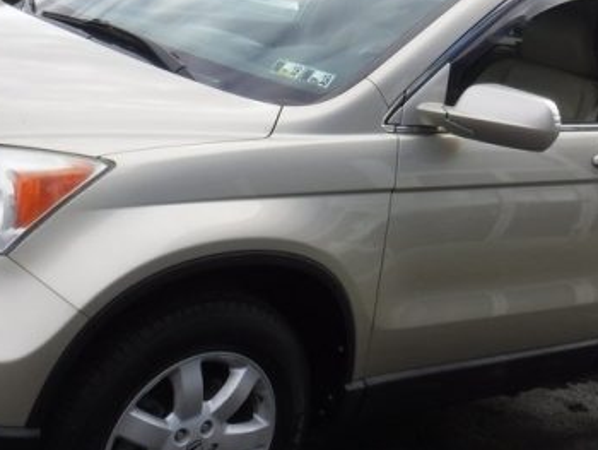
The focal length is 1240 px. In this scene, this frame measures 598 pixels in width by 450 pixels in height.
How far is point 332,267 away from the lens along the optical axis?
330cm

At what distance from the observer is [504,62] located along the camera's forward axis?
152 inches

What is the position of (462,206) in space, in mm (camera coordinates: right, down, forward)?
(475, -55, 3628)

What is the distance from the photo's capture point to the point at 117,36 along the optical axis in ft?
12.3

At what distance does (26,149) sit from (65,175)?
113mm

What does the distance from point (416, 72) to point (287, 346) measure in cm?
86

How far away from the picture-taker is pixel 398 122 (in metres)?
3.46

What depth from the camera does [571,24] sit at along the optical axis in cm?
415

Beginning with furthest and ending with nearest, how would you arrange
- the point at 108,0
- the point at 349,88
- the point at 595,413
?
the point at 595,413
the point at 108,0
the point at 349,88

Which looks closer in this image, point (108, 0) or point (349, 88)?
point (349, 88)

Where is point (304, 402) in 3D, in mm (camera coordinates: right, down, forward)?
(16, 488, 3438)

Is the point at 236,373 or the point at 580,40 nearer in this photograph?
the point at 236,373

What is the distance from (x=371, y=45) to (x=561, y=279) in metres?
1.08

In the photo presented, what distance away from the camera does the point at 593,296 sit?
168 inches

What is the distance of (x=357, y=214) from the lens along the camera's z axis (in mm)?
3342

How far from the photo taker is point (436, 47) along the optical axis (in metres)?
3.57

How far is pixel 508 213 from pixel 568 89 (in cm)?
64

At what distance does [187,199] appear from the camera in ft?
9.82

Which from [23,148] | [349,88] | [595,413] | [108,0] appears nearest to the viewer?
[23,148]

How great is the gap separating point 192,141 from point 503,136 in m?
0.88

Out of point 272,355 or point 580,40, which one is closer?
point 272,355

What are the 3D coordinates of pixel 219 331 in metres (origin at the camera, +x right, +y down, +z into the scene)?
(-0.20, 0.26, 3.09)

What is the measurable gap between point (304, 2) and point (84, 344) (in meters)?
1.48
